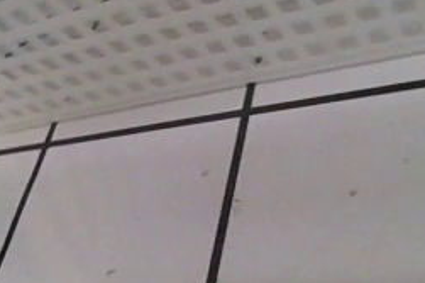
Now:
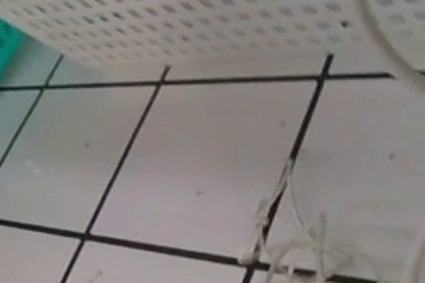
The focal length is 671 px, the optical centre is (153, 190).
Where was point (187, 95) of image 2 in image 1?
[80, 155]
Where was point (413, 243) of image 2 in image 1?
out of view
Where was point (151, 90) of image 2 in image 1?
[36, 155]
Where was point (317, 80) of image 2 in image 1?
[240, 116]
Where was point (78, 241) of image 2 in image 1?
out of view
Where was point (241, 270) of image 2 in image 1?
out of view
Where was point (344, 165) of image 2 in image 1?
[294, 211]
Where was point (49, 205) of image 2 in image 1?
out of view
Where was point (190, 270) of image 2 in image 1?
out of view
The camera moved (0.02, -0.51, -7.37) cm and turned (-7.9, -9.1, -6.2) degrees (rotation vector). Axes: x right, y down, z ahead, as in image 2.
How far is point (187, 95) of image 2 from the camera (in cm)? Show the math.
In image 1: (80, 155)
Lens distortion: small
With the camera's turn undone = (80, 155) rotated by (7.9, 9.1, 6.2) degrees = (196, 59)
Shift in y = 59 − 95 = -36 px
Pixels from centre = 59 − 190 = -131 px
Depth = (focal length × move down − pixels from centre × move ahead) / shift = (671 × (-0.51) − (-131) × (-7.37)) / (-36) = (-342.21 − 965.47) / (-36) = -1307.68 / (-36) = 36.3 cm
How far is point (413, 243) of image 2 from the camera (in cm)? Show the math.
In image 1: out of view, so can't triangulate
Estimated depth ≈ 24.7 cm
